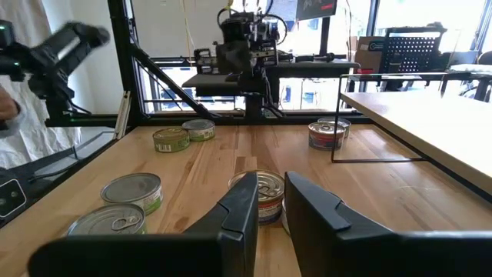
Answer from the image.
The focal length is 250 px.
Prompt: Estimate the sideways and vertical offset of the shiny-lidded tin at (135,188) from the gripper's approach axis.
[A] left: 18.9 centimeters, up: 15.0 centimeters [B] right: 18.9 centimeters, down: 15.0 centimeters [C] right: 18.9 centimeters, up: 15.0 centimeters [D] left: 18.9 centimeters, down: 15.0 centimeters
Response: D

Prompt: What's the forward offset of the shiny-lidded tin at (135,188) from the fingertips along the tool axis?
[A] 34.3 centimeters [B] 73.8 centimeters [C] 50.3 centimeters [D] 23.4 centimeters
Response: D

